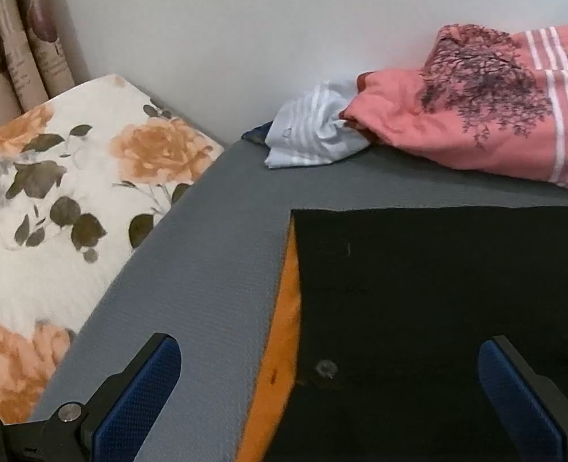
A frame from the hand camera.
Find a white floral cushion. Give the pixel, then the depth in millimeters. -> (30, 213), 383mm
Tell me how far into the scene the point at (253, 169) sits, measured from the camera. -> The camera is 522mm from the point at (253, 169).
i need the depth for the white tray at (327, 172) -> I can't see the white tray here.
